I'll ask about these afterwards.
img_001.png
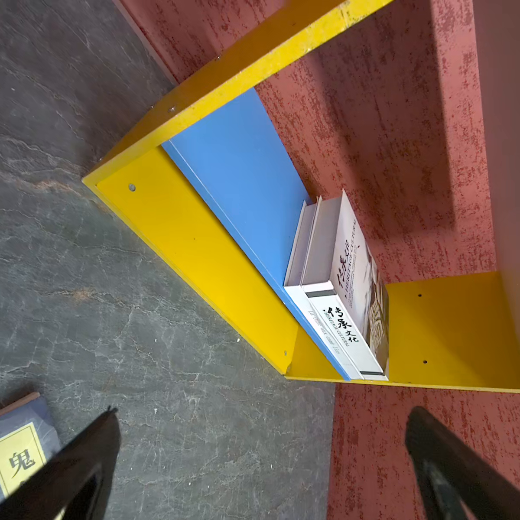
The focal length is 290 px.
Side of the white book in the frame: right.
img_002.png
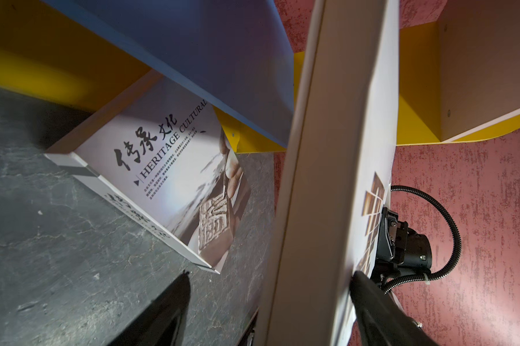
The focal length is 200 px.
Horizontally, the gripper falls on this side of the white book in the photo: right
